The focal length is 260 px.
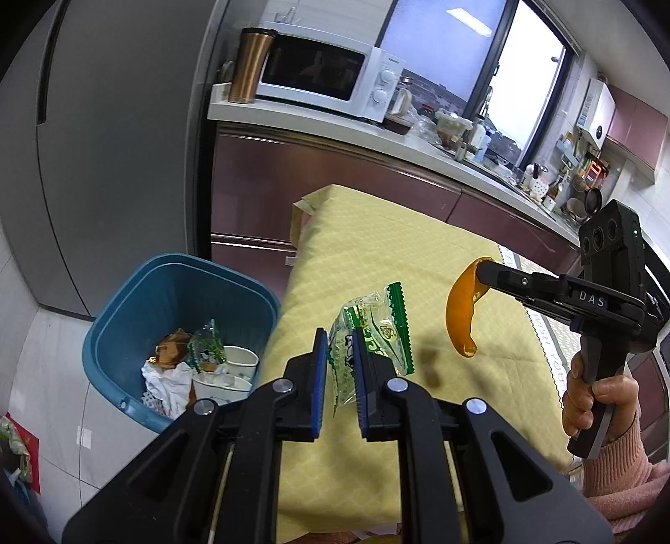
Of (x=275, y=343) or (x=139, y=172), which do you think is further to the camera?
(x=139, y=172)

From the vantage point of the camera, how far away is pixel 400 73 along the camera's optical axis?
2.092ft

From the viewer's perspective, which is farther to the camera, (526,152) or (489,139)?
(526,152)

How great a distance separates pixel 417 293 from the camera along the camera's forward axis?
11.51 inches

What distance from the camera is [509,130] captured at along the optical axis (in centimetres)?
133.2

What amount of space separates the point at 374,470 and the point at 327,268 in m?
0.20

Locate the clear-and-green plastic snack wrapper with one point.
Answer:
(369, 331)

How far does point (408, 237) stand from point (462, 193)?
0.51 metres

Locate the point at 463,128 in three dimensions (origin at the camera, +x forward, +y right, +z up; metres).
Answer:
(1.017, 0.617, 0.698)

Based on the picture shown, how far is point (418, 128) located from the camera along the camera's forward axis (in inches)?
38.89

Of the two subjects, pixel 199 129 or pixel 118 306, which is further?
pixel 199 129

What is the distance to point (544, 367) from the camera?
263 mm

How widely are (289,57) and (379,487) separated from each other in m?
0.90

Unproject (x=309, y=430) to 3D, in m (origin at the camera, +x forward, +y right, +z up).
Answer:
(0.067, -0.009, -0.048)

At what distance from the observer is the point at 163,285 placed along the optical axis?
0.957ft

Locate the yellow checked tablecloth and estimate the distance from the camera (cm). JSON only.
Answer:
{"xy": [377, 260], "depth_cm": 31.4}

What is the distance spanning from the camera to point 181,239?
57.8 cm

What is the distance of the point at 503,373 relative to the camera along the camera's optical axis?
0.23 metres

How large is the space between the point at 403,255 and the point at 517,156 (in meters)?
1.94
